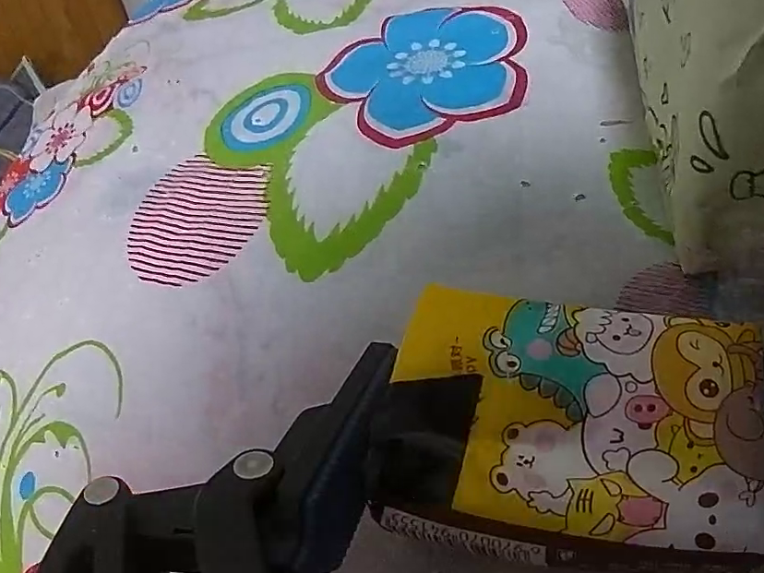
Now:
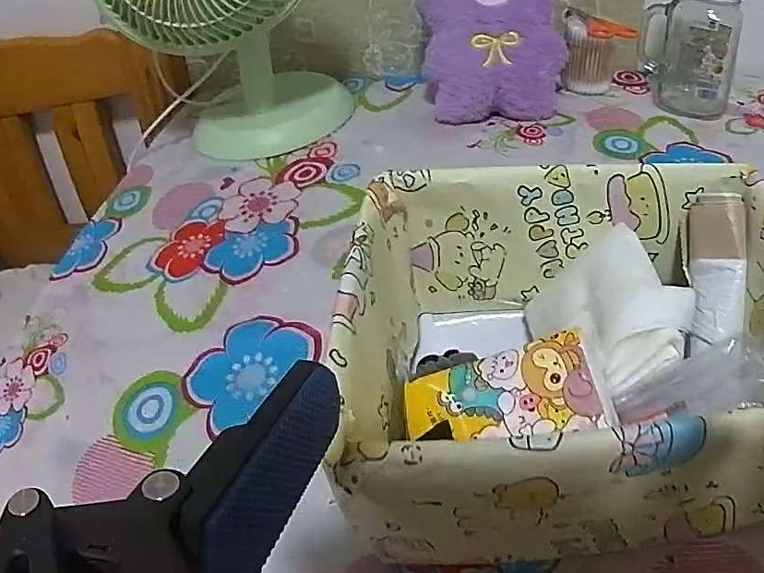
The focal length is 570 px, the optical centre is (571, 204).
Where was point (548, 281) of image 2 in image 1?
out of view
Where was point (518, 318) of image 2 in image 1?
out of view
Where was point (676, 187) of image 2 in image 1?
out of view
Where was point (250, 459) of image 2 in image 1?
on the gripper
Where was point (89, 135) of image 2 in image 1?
out of view
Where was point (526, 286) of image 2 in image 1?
out of view
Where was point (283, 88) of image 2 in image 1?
out of view
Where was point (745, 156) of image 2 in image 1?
out of view
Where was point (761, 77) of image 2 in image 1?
out of view
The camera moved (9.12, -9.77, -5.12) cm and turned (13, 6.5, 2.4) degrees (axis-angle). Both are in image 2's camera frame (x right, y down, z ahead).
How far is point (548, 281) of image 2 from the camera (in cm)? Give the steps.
In image 1: out of view, so can't triangulate
Depth ≈ 29.3 cm
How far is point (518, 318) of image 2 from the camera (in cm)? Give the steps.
In image 1: out of view, so can't triangulate
Depth ≈ 30.0 cm
